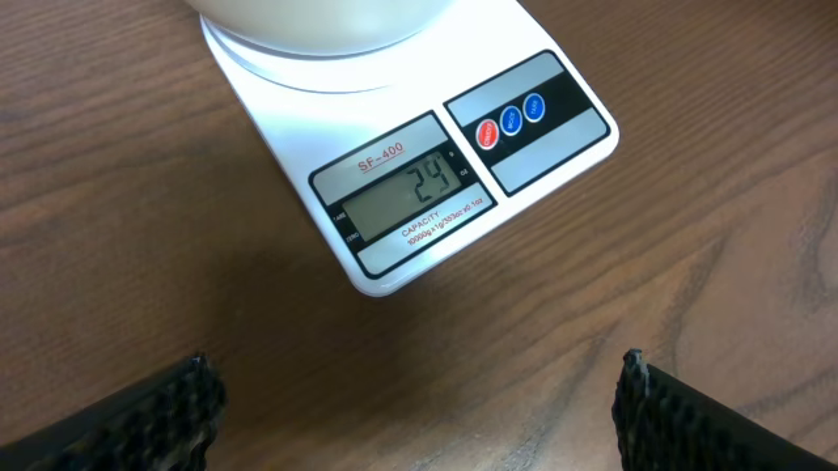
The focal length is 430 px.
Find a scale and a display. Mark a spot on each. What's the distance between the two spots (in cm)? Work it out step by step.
Scale: pixel (428, 131), depth ≈ 19.7 cm
Display: pixel (414, 189), depth ≈ 19.0 cm
Difference across the image ≈ 2.8 cm
Depth difference = 19.7 - 19.0 = 0.7 cm
Distance = √(difference across the image² + depth difference²) = √(2.8² + 0.7²) = 2.9 cm
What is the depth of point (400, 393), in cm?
17.8
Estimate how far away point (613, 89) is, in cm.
23.7
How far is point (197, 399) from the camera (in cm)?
9.0
